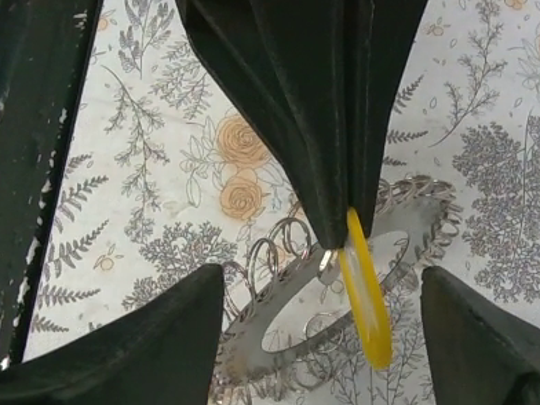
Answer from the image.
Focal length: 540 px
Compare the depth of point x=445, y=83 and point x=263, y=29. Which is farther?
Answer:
Point x=445, y=83
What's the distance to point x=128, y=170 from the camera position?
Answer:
35.6 cm
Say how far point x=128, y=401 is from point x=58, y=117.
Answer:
32.4 cm
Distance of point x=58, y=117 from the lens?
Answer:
37.0 cm
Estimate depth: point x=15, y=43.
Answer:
39.0 cm
